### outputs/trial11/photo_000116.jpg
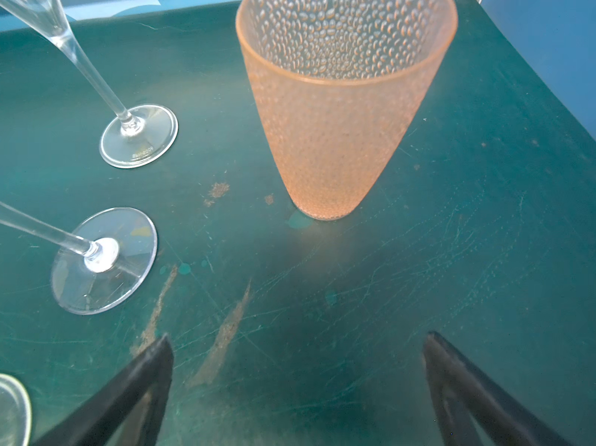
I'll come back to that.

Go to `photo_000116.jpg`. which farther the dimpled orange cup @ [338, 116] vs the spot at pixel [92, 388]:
The spot at pixel [92, 388]
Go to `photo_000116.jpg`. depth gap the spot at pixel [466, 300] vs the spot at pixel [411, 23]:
57mm
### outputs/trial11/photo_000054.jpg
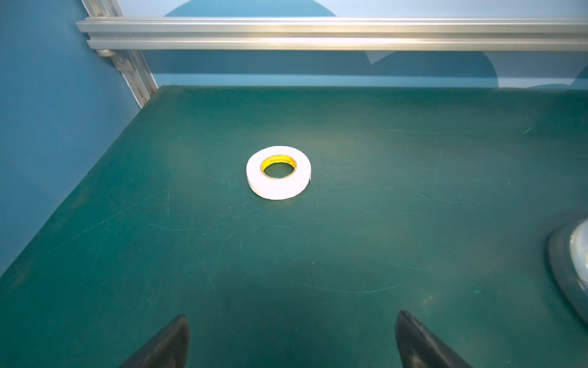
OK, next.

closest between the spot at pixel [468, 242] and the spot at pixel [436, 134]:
The spot at pixel [468, 242]
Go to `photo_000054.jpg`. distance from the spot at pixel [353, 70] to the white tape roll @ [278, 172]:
241mm
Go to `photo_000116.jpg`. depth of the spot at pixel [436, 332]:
151mm
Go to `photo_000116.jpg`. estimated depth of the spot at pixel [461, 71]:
234mm
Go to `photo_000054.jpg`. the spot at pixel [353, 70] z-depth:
371mm
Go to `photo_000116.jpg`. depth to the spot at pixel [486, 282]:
160mm
